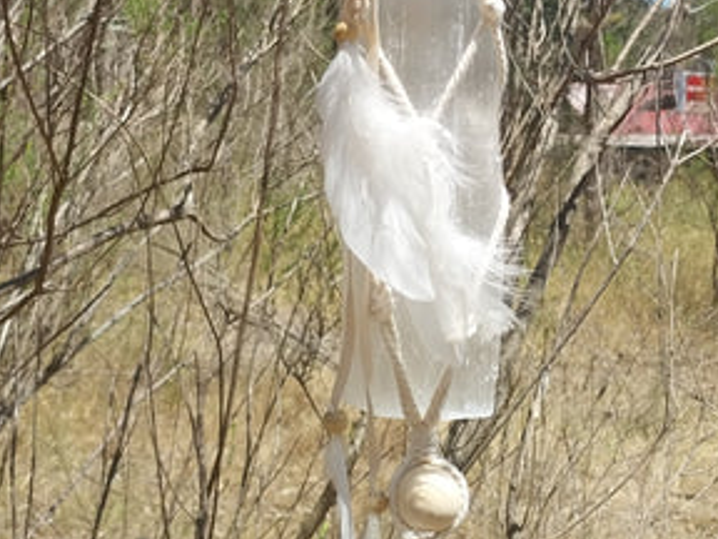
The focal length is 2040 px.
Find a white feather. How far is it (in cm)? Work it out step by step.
Location: (405, 200)
Edge pixels: (330, 66), (479, 335)
Size in pixels = √((479 - 330)² + (335 - 66)²) = 308 px
Real size ≈ 10.6 cm
Distance from the camera = focal length · real size / size in pixels = 2040 · 10.6 / 308 = 70.2 cm
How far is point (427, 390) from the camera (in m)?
0.732
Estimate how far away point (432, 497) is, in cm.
69.6
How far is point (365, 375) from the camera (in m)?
0.725
